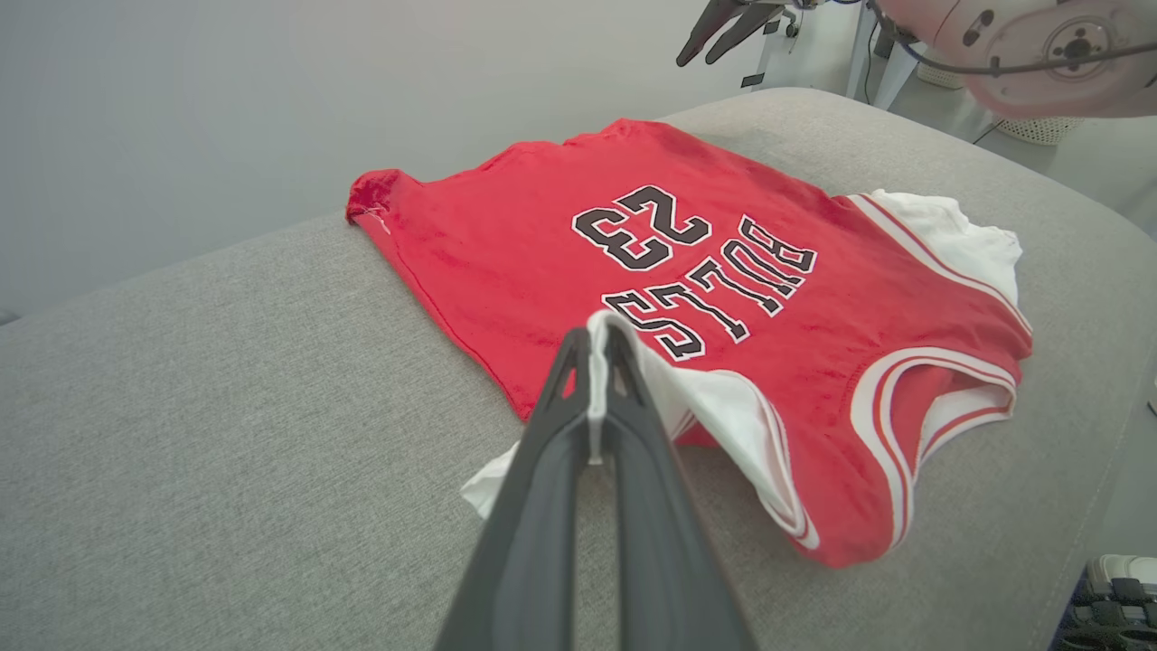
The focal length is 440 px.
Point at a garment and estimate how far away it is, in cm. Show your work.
Pixel: (817, 306)
Opposite edges: (457, 175), (976, 423)
Apparent size = √((976 - 457)² + (423 - 175)²) = 575 px
True size ≈ 40.0 cm
Distance from the camera = focal length · true size / apparent size = 440 · 40.0 / 575 = 30.6 cm
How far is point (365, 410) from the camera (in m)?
0.224
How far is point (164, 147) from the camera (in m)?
0.447
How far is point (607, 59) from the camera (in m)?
0.665
